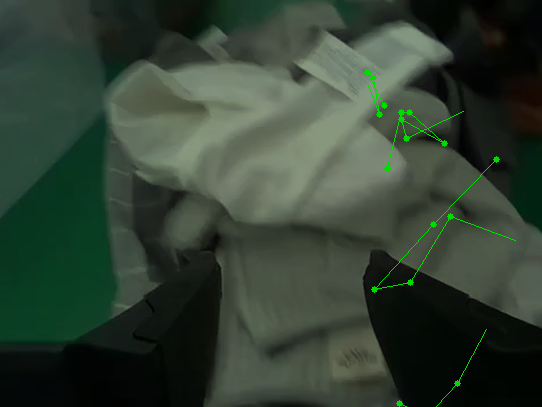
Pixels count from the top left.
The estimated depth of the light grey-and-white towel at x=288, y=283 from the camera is 8.3 inches.
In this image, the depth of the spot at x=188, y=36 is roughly 17.3 inches.
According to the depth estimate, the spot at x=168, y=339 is 2.4 inches from the camera.
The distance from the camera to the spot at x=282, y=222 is 7.5 inches.
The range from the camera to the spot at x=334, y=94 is 7.8 inches.
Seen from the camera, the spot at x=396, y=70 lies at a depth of 7.7 inches.
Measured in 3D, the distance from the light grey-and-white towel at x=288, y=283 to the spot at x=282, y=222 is 1.7 inches.
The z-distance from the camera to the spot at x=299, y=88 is 8.1 inches.
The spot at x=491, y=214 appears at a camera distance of 7.7 inches.
